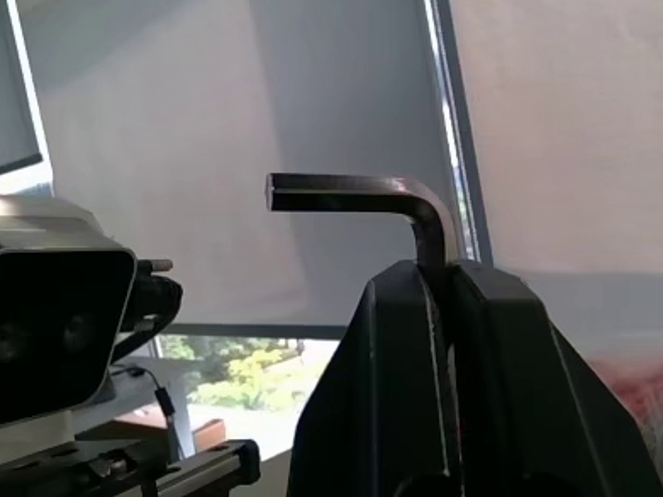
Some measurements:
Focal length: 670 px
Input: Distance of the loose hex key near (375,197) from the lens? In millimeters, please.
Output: 98 mm
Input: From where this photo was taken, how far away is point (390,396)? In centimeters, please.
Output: 6.6 cm
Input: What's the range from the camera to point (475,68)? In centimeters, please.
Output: 87.7 cm
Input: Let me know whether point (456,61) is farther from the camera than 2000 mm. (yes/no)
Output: no
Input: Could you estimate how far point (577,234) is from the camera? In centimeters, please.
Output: 82.7 cm
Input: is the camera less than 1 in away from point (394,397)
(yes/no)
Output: no
